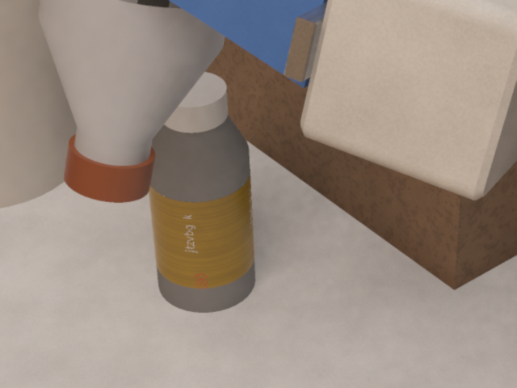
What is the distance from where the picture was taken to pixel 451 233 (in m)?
0.635

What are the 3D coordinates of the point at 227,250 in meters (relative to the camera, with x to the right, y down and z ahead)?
(-0.014, 0.026, 0.626)

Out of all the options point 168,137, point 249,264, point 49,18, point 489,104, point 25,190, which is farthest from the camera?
point 25,190

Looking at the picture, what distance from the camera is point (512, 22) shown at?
32.9cm

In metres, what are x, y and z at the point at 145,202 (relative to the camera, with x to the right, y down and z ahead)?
(-0.059, 0.004, 0.717)

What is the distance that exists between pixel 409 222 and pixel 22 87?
0.199m

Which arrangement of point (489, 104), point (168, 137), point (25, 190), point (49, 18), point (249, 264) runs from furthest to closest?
point (25, 190) → point (249, 264) → point (168, 137) → point (49, 18) → point (489, 104)

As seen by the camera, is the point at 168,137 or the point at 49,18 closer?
the point at 49,18

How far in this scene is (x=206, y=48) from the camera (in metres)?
0.435

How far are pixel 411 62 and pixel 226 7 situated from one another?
2.60 inches

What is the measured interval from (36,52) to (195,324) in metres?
0.153

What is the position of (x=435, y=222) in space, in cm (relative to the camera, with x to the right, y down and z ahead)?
(8.3, 1.3, 64.2)

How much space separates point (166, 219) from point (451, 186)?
0.284 meters

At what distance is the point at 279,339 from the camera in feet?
2.059

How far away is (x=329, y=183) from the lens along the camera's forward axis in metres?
0.706

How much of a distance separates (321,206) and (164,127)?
0.438 ft

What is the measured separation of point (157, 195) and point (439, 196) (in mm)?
130

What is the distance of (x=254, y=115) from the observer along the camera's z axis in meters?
0.742

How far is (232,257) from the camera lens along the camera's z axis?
2.068 ft

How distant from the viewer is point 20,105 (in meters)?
0.677

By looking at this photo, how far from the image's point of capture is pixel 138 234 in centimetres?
69.5

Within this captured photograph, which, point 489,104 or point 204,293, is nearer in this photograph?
point 489,104
